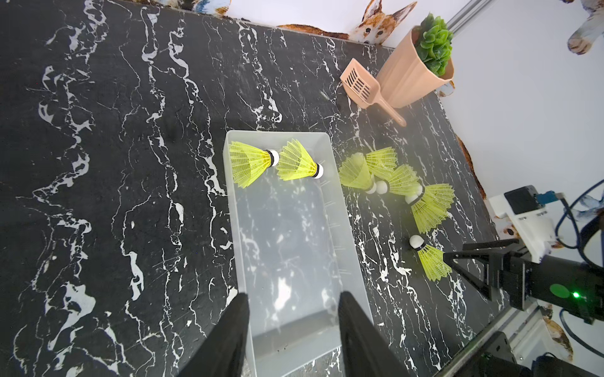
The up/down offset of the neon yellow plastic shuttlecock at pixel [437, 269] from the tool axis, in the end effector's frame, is 22.8 cm down.
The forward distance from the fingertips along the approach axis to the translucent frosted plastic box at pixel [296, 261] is 18.4 cm.
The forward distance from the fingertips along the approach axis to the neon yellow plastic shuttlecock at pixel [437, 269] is 22.7 cm.
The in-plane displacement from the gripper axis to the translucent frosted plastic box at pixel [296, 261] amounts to 0.2 cm right and 16.4 cm down.
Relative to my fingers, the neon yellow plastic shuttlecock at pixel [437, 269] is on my right.
